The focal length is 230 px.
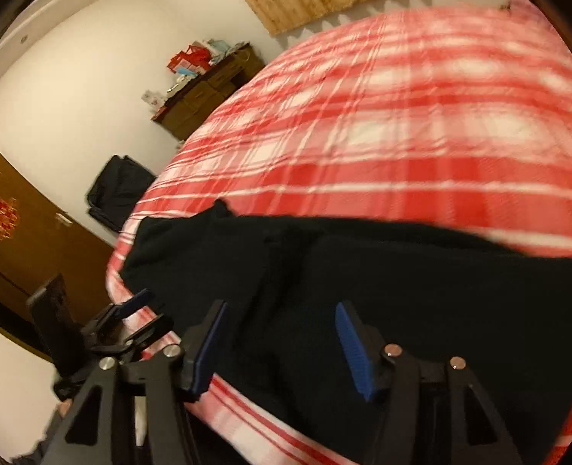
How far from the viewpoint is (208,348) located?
7.7cm

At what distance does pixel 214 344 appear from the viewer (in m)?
0.083

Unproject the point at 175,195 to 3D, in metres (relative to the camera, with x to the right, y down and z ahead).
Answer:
(-0.236, -0.082, 0.456)

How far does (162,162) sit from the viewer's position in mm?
2053

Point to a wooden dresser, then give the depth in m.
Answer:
(211, 96), 1.758 m

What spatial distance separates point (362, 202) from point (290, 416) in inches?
6.96

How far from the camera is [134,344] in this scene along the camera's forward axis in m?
0.151

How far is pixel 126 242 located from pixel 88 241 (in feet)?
5.028

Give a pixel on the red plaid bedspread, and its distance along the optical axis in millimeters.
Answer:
(402, 119), 220 millimeters

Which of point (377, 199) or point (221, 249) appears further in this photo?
point (221, 249)

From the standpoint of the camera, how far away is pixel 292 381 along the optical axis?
135 millimetres

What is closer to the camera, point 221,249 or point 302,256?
point 302,256

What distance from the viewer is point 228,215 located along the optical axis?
0.271 metres

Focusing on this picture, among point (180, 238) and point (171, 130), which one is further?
point (171, 130)

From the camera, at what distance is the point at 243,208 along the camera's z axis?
28.6cm

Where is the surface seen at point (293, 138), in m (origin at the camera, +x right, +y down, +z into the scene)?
(0.012, -0.136, 0.317)

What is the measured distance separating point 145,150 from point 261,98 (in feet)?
6.332

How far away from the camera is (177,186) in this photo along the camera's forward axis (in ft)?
1.559

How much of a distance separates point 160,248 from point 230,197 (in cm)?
13.6
